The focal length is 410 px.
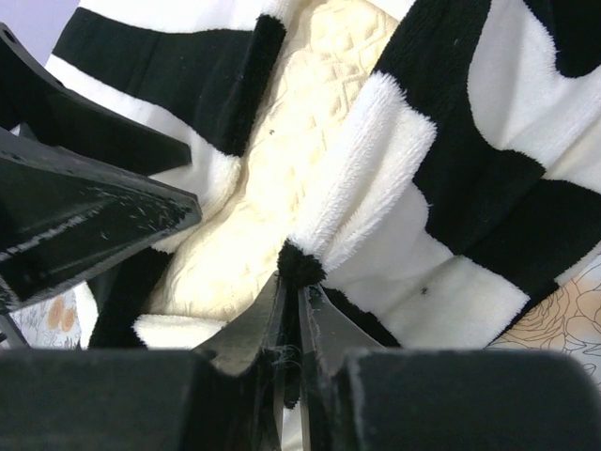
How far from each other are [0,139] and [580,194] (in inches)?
9.40

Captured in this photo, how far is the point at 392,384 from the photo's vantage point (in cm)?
3.2

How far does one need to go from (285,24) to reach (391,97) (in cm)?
10.0

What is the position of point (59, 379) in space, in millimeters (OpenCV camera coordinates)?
(-20, 12, 32)

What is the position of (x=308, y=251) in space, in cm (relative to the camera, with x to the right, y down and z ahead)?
(0.3, 0.8, 13.2)

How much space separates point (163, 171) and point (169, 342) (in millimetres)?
108

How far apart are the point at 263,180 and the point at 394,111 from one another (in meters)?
0.080

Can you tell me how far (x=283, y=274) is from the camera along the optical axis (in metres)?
0.133

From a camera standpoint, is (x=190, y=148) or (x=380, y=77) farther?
(x=190, y=148)

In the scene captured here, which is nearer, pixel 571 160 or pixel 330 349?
pixel 330 349

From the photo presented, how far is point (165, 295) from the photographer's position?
20.2 centimetres

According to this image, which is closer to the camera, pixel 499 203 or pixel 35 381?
pixel 35 381

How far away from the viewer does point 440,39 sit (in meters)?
0.142

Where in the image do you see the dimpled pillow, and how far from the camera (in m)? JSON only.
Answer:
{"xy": [287, 160], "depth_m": 0.193}

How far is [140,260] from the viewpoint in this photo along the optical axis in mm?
205

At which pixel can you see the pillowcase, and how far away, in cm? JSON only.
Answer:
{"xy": [456, 189], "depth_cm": 18.6}

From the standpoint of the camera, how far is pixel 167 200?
172 millimetres

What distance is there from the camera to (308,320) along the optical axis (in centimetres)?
9.5

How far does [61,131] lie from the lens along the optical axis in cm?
22.4
